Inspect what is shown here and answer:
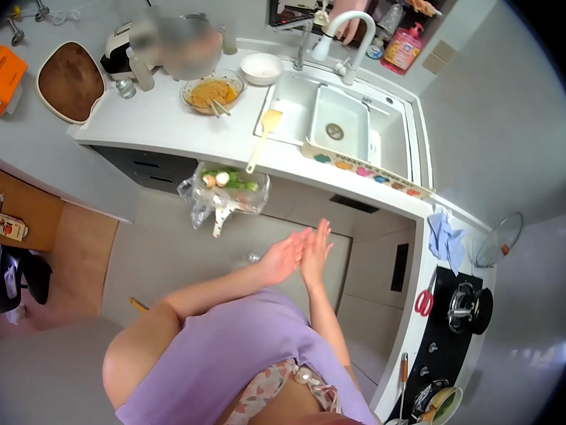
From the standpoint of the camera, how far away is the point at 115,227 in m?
1.190

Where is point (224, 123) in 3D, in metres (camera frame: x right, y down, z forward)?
(-0.182, -0.292, 0.645)

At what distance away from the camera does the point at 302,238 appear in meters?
0.464

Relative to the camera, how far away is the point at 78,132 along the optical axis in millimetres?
551

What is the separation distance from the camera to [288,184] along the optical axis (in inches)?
49.08

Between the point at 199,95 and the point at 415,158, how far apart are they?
0.835 m

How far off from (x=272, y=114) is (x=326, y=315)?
629 millimetres

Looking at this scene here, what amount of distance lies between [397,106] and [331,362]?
989 mm

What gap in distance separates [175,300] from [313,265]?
11.53 inches

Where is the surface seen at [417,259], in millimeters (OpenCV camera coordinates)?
(489, 156, 660)

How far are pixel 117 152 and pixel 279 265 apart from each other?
0.850 meters

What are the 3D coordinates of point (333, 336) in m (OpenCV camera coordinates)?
(0.115, 0.260, 0.403)

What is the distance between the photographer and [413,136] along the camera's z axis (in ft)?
2.550

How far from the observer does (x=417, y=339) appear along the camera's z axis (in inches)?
22.64

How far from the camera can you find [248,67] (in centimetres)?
67.7

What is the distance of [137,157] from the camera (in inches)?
30.06

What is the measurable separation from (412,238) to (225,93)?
87.5cm

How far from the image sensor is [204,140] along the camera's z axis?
638 millimetres
